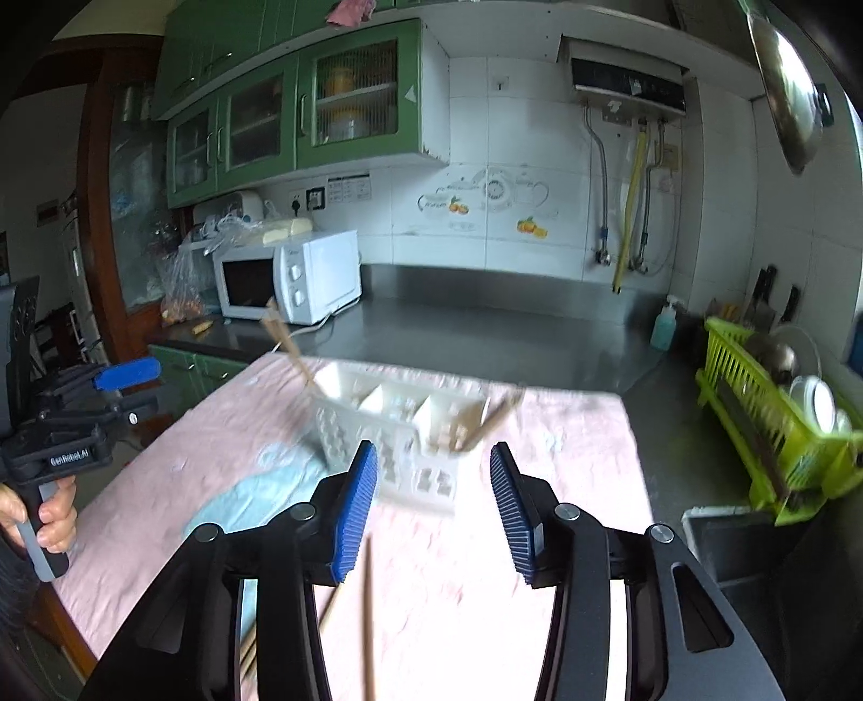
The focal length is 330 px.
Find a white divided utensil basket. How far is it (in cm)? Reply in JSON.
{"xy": [418, 429], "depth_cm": 30.0}
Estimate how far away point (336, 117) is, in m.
0.752
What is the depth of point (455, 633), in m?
0.235
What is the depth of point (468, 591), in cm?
27.6
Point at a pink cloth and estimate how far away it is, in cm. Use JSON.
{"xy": [459, 626], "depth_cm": 24.1}
